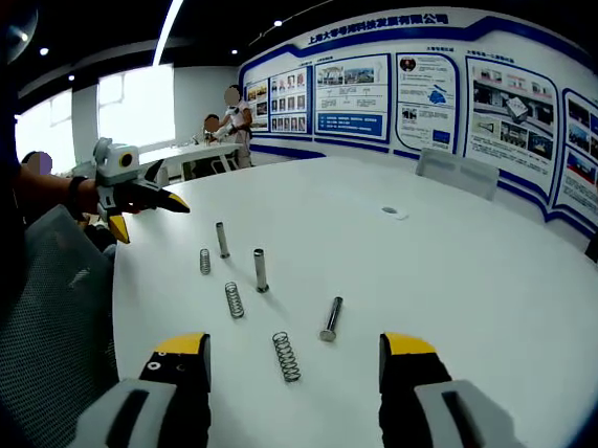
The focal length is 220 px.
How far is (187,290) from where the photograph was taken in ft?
0.86

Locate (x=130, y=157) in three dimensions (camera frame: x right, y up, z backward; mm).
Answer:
(-269, 110, -267)

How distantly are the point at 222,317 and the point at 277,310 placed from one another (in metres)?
0.06

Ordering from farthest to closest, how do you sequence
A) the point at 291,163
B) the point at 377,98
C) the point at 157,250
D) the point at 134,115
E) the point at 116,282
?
the point at 134,115, the point at 377,98, the point at 291,163, the point at 157,250, the point at 116,282

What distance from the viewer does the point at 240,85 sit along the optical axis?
13.428 feet

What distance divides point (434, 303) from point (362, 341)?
4.73 inches

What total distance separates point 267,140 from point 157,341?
4068mm

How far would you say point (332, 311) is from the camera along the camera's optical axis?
22.9 centimetres

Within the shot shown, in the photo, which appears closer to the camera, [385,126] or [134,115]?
[385,126]

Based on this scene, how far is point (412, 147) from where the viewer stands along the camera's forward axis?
76.40 inches

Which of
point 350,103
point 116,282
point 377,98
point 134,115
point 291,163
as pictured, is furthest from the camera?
point 134,115

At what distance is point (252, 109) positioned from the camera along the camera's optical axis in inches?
155.84

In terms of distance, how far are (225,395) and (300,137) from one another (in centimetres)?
338.2

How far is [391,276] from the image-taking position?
0.29 meters

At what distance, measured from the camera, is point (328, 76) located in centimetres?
241.0

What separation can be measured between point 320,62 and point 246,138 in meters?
1.48

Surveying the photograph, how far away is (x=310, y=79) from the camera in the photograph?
2640 millimetres

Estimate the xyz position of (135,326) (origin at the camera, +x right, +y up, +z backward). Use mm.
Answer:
(-199, -122, -193)

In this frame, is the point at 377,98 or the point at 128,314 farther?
the point at 377,98

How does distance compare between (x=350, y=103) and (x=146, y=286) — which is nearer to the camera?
(x=146, y=286)

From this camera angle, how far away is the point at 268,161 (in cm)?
402.7

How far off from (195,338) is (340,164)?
1073 millimetres

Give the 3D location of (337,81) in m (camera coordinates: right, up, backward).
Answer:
(0.488, 1.800, -2.331)
